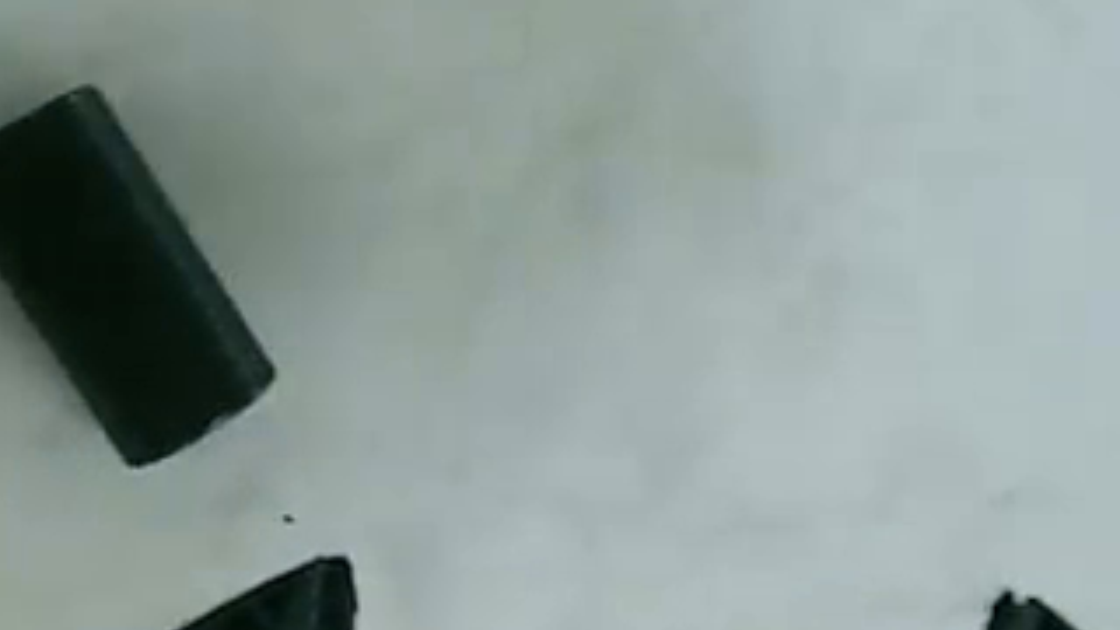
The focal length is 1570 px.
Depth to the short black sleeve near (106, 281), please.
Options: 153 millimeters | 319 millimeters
153 millimeters
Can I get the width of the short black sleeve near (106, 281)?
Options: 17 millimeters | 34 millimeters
17 millimeters
